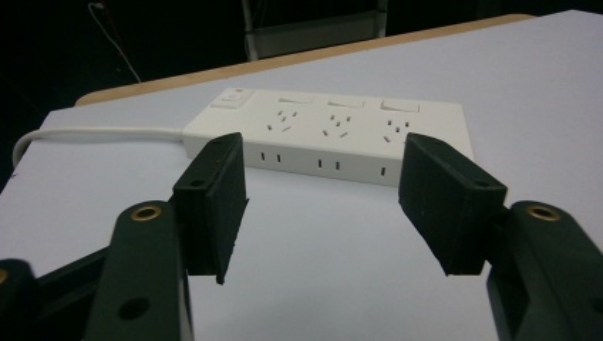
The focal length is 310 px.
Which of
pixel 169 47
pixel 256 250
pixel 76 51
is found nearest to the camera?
pixel 256 250

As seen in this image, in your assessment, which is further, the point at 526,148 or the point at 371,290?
the point at 526,148

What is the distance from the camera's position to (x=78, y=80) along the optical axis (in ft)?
5.169

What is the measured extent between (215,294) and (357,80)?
0.950 feet

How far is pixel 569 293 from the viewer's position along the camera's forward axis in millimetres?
51

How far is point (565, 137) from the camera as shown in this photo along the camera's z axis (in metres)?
0.248

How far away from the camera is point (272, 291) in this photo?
157 mm

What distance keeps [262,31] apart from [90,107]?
155.0 cm

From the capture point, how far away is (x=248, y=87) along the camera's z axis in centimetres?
36.7

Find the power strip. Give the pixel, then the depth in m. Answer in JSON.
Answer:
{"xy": [327, 139], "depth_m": 0.222}

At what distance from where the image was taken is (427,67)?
1.251ft

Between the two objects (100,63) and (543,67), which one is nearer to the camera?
(543,67)

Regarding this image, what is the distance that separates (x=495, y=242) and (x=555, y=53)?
0.461 meters

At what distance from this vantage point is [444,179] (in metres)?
0.084

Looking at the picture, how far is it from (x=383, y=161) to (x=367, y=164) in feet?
0.035

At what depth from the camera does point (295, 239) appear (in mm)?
182

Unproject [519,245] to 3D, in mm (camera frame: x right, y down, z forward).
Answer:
(47, 16, 65)

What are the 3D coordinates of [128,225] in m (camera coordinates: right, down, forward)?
(-0.038, 0.012, 0.068)
